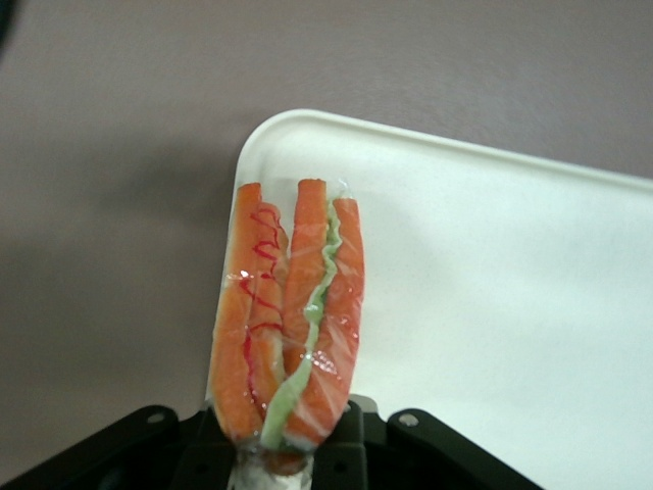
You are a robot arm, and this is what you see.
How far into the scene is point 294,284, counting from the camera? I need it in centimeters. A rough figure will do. 13 centimeters
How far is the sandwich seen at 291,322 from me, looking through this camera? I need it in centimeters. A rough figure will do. 12 centimeters
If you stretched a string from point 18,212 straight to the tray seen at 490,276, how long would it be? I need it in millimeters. 266 millimeters
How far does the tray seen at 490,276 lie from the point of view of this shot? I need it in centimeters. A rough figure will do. 22 centimeters
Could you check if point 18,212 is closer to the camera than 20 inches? Yes
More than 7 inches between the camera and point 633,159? Yes
